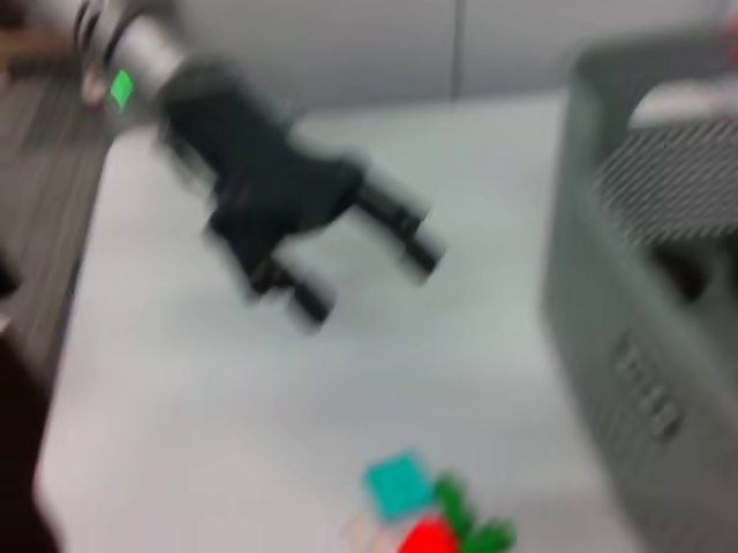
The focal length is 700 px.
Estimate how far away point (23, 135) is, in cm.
189.9
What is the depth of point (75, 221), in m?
1.63
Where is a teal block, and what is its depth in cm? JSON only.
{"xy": [398, 485], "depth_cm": 38.6}
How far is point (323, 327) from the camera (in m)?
0.48
